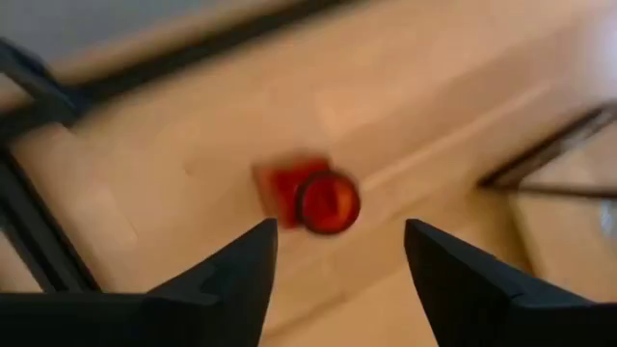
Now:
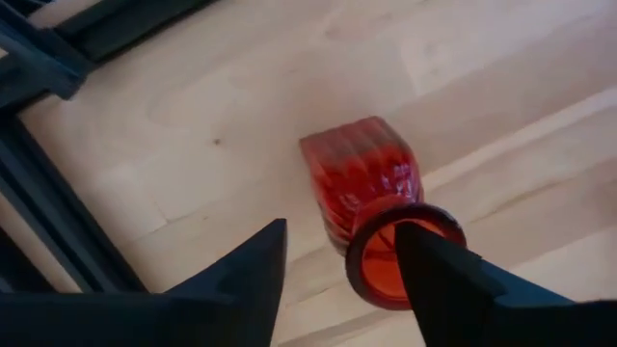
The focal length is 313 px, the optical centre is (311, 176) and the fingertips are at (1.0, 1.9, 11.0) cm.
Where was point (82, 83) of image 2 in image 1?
[80, 118]
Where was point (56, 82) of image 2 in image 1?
[62, 112]
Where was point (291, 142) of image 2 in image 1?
[244, 170]
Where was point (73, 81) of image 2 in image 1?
[75, 114]
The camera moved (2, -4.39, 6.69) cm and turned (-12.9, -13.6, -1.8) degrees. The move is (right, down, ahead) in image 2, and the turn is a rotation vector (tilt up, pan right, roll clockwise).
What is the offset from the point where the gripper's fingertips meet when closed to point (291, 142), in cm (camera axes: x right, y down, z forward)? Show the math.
In image 1: (244, 170)
Lens distortion: small
Corrected for the turn = (244, 170) rotated by (12.9, 13.6, 1.8) degrees = (320, 98)
Disparity in y = 98 − 142 = -44 px
Pixels from centre = 98 − 176 = -78 px
Depth = (focal length × move down − pixels from centre × move ahead) ÷ disparity = (313 × (-4.39) − (-78) × 6.69) ÷ (-44) = (-1374.07 − (-521.82)) ÷ (-44) = -852.25 ÷ (-44) = 19.4 cm
Right of the camera = (x − centre x) × depth ÷ focal length = (291 − 311) × 19.4 ÷ 313 = -1.2 cm
Down from the camera = (y − centre y) × depth ÷ focal length = (142 − 176) × 19.4 ÷ 313 = -2.1 cm
Offset = (right, down, depth) − fingertips = (-1.2, -2.1, 19.4) − (1.0, 1.9, 11.0) = (-2.2, -4.0, 8.4) cm
Between the fingers? no
